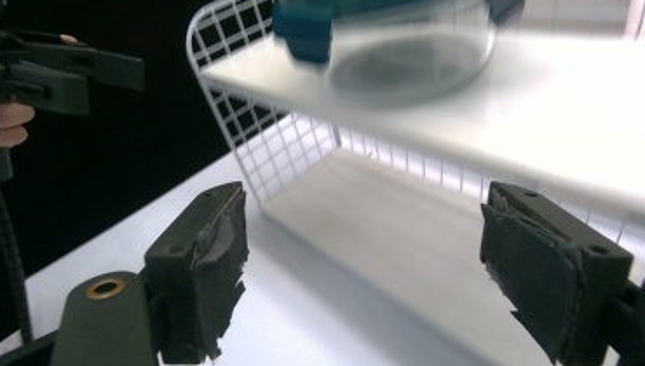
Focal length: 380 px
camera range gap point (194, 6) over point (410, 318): 32.9 inches
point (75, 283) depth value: 19.5 inches
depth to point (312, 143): 24.0 inches
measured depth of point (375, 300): 14.4 inches
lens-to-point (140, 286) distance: 2.8 inches
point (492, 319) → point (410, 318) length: 2.8 inches
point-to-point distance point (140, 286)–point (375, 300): 12.6 inches
